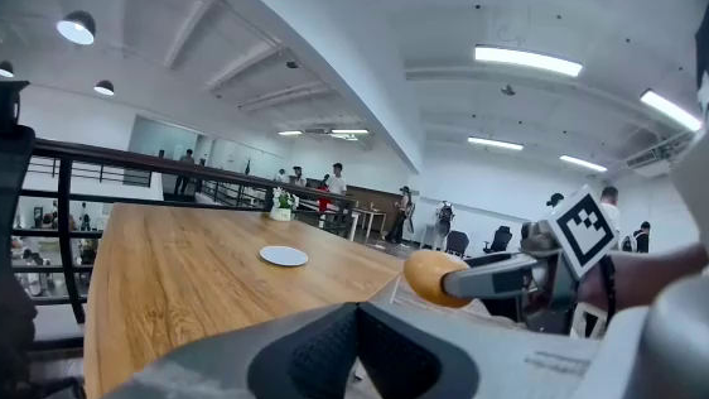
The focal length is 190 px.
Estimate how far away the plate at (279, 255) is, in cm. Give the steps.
Actual span ≈ 14.9 cm
Opposite edges: (261, 256), (307, 256)
Span in pixels = 307 − 261 = 46 px
Distance = focal length × actual span / span in pixels = 190 × 14.9 / 46 = 61.5 cm
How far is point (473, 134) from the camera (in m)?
4.167
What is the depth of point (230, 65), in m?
3.751
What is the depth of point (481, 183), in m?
4.531
